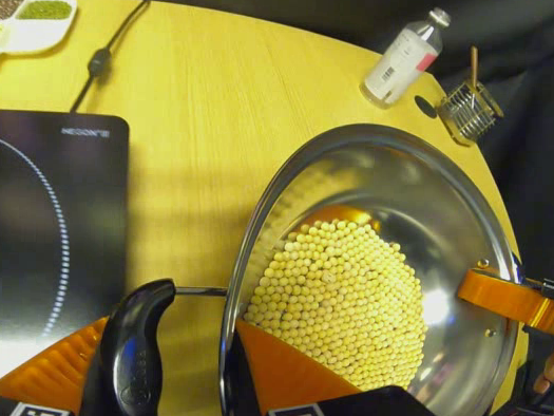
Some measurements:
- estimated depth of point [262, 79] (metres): 0.38
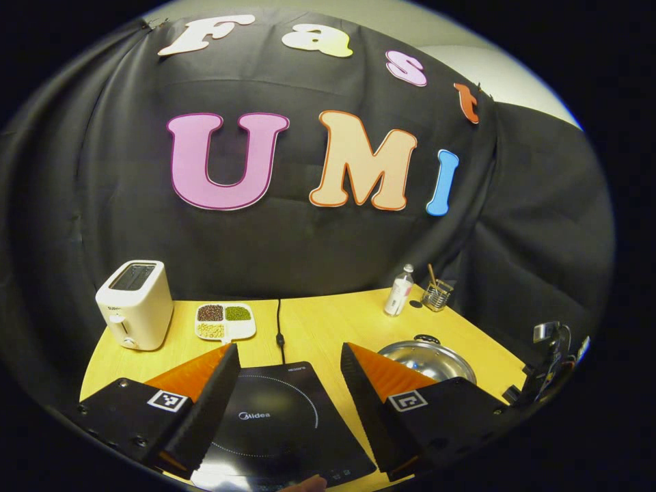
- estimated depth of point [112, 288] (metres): 0.27
